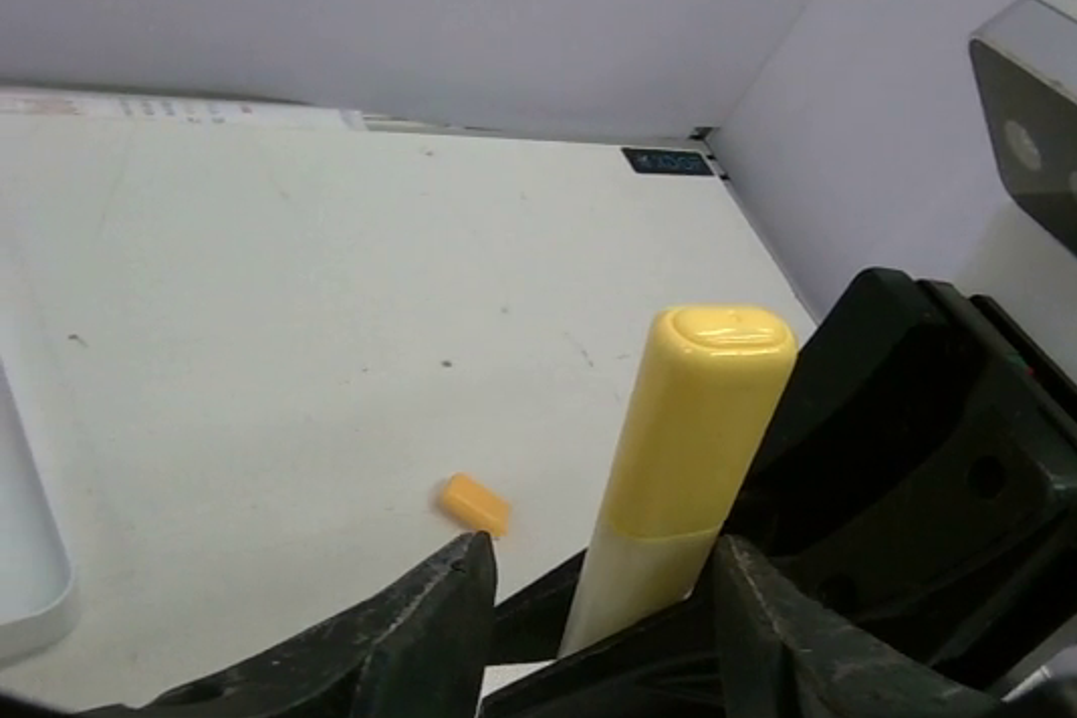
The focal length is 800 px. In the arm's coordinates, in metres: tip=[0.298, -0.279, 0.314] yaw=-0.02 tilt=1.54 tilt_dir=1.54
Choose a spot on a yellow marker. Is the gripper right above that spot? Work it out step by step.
Yellow marker: pixel (714, 370)
Where the gripper would land: (601, 552)
Offset right in the picture ≈ -0.007 m (as if seen from straight overhead; perspective puts the point's pixel right of the landing spot)
Offset up in the picture ≈ 0.001 m
Picture right, in the arm's axes = (cos(yaw), sin(yaw)) = (cos(-0.02), sin(-0.02)) = (1.000, -0.020)
Picture up, in the arm's axes = (-sin(yaw), cos(yaw)) = (0.020, 1.000)
Move = offset right * picture right + offset up * picture up = -0.007 * (1.000, -0.020) + 0.001 * (0.020, 1.000) = (-0.007, 0.001) m
New position = tip + move = (0.298, -0.279) + (-0.007, 0.001) = (0.291, -0.278) m
Length of the move = sqrt((-0.007)^2 + 0.001^2) = 0.007 m
Lined up (within 0.02 m)? 0.007 < 0.02, so yes
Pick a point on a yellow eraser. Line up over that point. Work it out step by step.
Yellow eraser: pixel (472, 505)
Where the gripper would land: (601, 552)
Offset right in the picture ≈ 0.046 m (as if seen from straight overhead; perspective puts the point's pixel left of the landing spot)
Offset up in the picture ≈ 0.185 m
Picture right, in the arm's axes = (cos(yaw), sin(yaw)) = (cos(-0.02), sin(-0.02)) = (1.000, -0.020)
Picture up, in the arm's axes = (-sin(yaw), cos(yaw)) = (0.020, 1.000)
Move = offset right * picture right + offset up * picture up = 0.046 * (1.000, -0.020) + 0.185 * (0.020, 1.000) = (0.050, 0.184) m
New position = tip + move = (0.298, -0.279) + (0.050, 0.184) = (0.348, -0.095) m
Length of the move = sqrt(0.050^2 + 0.184^2) = 0.191 m
Lined up before the move (within 0.02 m)? 0.191 >= 0.02, so no
